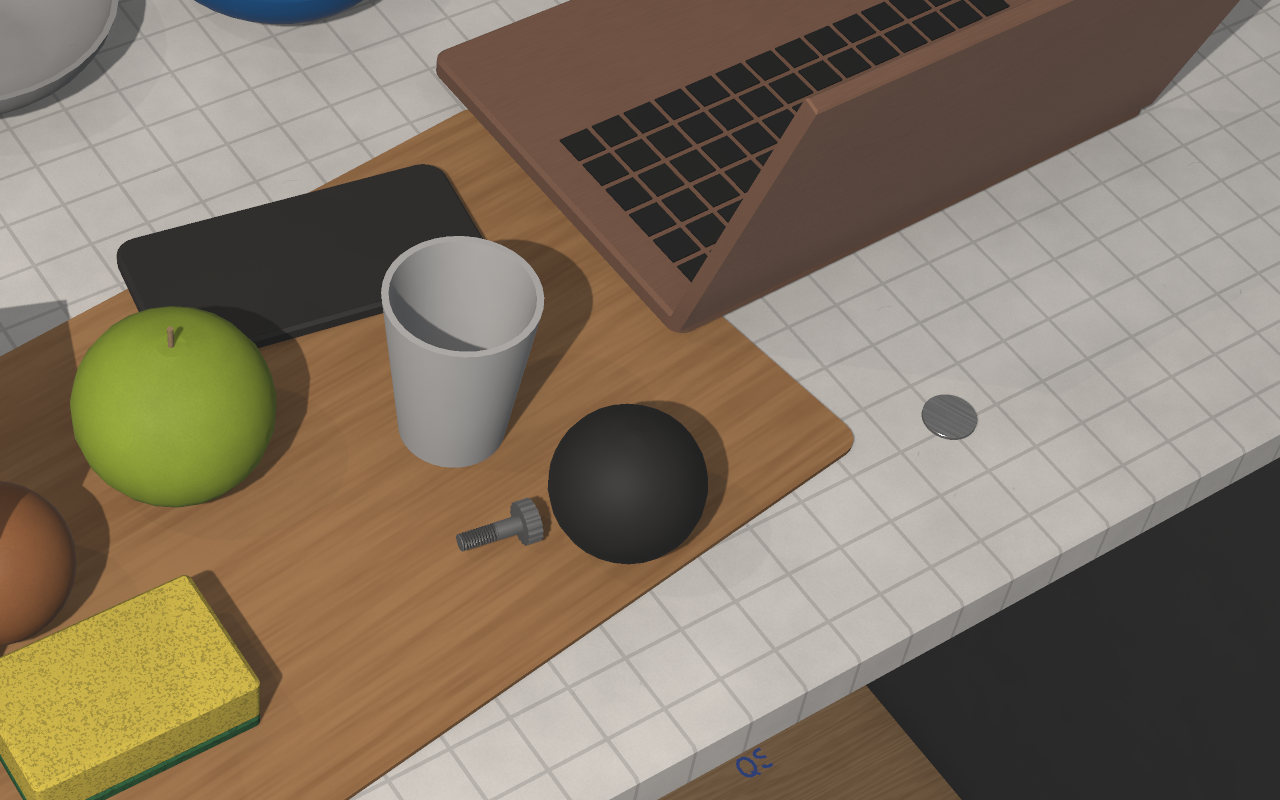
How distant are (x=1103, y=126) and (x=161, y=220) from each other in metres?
0.47

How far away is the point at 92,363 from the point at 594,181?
0.28m

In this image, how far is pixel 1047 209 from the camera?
3.922 feet

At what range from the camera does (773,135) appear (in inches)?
46.67

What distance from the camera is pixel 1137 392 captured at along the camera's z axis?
112.5 centimetres

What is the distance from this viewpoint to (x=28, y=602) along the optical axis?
3.047 ft

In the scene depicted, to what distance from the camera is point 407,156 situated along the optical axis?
1.17 metres

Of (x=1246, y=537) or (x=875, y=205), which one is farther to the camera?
(x=1246, y=537)

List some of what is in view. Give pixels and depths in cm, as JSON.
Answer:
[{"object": "phone", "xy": [296, 254], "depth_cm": 110.5}, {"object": "laptop", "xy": [855, 156], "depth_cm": 102.1}]

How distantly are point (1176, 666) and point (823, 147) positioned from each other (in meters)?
0.82

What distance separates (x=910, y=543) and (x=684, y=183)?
8.55 inches

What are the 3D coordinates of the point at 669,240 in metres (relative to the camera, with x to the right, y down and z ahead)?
(0.014, -0.074, 1.131)

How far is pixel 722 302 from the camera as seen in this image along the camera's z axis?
1101 mm

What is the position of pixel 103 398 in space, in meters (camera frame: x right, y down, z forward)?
(-0.214, -0.001, 0.968)

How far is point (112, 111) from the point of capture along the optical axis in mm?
1165

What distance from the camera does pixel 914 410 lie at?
3.616ft

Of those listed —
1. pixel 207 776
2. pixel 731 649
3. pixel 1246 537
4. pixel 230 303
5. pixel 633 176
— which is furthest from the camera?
pixel 1246 537

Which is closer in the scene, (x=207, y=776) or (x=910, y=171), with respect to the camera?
(x=207, y=776)
